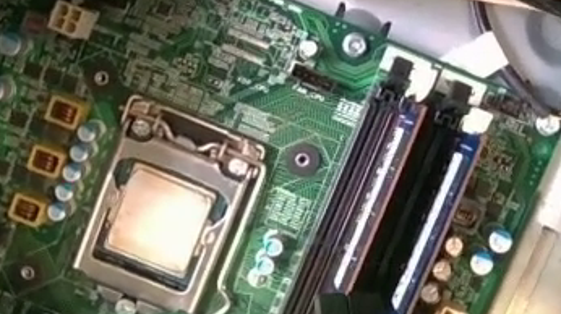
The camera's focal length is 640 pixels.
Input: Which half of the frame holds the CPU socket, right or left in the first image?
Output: left
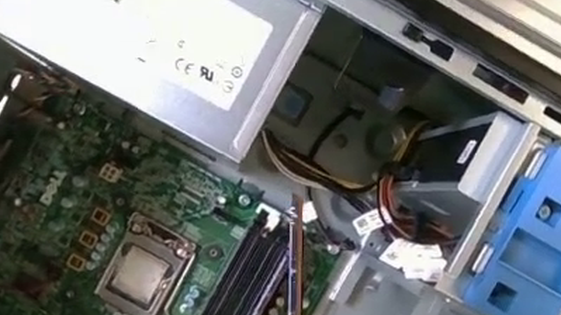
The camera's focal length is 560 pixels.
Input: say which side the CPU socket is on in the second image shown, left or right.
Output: left
